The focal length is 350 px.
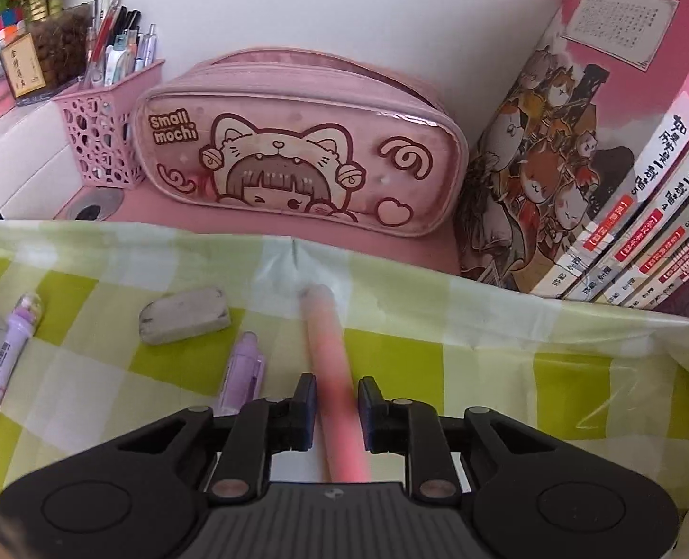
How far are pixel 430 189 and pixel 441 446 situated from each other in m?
0.175

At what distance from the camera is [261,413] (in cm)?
8.3

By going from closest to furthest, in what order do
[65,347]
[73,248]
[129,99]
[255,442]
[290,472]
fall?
[255,442] → [290,472] → [65,347] → [73,248] → [129,99]

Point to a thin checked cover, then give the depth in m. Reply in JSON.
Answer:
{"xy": [425, 361], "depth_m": 0.182}

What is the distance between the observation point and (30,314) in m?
0.154

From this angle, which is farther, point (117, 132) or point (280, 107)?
point (117, 132)

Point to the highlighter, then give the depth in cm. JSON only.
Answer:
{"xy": [330, 352], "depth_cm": 16.7}

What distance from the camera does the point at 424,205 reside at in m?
0.223

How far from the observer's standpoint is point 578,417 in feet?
0.516

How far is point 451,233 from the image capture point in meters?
0.260

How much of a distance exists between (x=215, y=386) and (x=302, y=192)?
0.422 ft

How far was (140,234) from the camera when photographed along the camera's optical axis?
0.621 feet

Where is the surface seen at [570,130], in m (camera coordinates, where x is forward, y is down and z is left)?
(0.139, -0.076, -0.113)

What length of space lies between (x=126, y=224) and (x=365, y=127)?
15.5cm

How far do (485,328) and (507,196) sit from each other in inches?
3.21

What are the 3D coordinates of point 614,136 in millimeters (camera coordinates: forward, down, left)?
(106, -62, -113)

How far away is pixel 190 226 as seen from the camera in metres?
0.232

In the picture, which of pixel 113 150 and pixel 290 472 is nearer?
pixel 290 472

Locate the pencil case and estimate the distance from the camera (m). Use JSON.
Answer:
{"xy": [302, 144], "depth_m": 0.195}

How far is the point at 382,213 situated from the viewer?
22.8 centimetres

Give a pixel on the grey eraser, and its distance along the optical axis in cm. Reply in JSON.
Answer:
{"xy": [184, 314], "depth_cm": 17.3}
